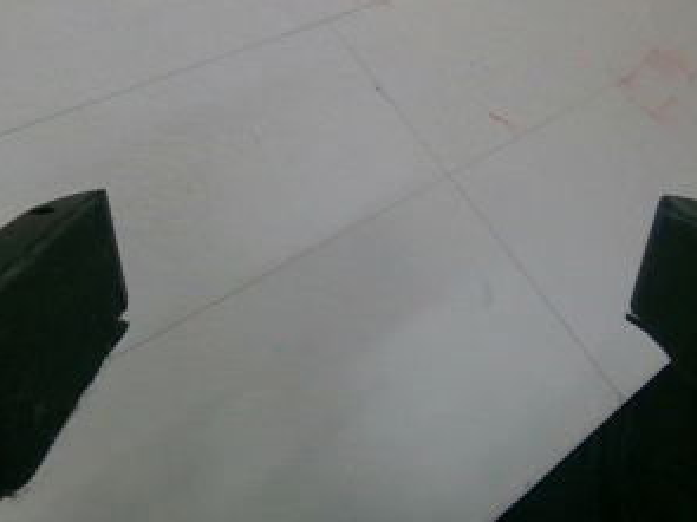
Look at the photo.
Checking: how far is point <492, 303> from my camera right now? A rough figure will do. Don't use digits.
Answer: eight inches
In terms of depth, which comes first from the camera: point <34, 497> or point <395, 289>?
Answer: point <34, 497>
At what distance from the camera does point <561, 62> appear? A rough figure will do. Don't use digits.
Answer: ten inches
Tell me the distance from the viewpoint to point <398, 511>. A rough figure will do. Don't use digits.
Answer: six inches
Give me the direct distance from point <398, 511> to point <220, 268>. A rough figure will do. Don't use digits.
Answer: four inches
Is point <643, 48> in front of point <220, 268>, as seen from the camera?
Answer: no
